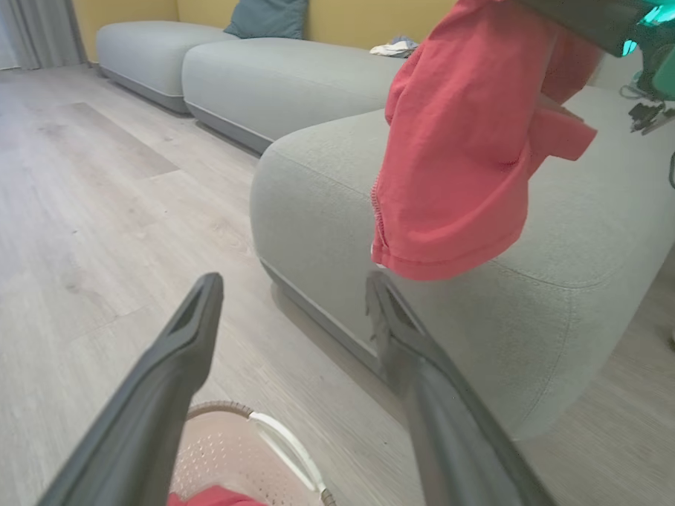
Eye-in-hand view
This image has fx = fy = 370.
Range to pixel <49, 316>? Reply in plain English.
Pixel <49, 316> sits 69.0 centimeters from the camera.
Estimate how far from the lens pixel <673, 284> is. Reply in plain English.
The scene depth at pixel <673, 284> is 96.2 centimeters.
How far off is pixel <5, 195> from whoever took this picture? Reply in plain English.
From the viewpoint of this photo, pixel <5, 195> is 105.3 centimeters away.
